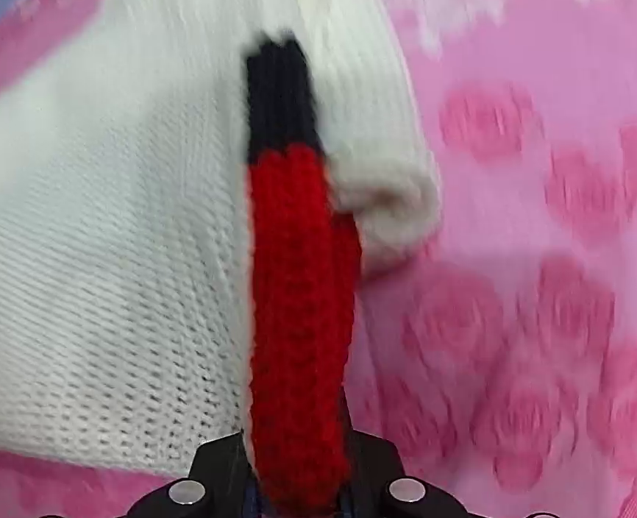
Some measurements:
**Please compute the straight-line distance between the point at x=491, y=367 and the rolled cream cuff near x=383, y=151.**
6.5 cm

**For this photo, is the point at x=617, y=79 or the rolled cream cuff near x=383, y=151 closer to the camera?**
the rolled cream cuff near x=383, y=151

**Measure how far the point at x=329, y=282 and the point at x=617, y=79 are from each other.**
14.2 cm

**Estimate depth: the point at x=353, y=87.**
12.9 cm

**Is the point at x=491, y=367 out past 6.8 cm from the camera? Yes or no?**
yes

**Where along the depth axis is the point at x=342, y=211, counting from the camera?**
11.6 cm

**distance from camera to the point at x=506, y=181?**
13.8 cm

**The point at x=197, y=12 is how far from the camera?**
16.4 cm

